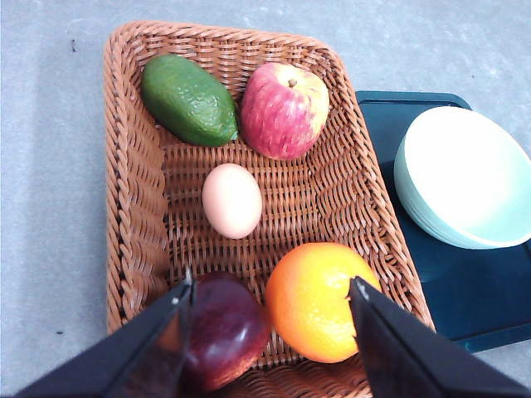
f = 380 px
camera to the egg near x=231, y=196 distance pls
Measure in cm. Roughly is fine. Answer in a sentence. The egg near x=231, y=196 has a depth from the camera of 27 centimeters.
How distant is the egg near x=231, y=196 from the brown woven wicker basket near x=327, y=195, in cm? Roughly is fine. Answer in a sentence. The 3D distance between the brown woven wicker basket near x=327, y=195 and the egg near x=231, y=196 comes to 10 centimeters.
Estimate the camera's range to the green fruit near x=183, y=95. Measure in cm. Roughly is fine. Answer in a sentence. Relative to the camera, the green fruit near x=183, y=95 sits at a depth of 28 centimeters.
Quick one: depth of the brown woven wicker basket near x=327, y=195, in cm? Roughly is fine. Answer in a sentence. The brown woven wicker basket near x=327, y=195 lies at roughly 33 centimeters from the camera.
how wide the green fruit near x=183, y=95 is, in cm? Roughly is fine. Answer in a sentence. The real width of the green fruit near x=183, y=95 is roughly 5 centimeters.
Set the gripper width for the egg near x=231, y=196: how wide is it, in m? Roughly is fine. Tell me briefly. The egg near x=231, y=196 is approximately 0.04 meters in width.
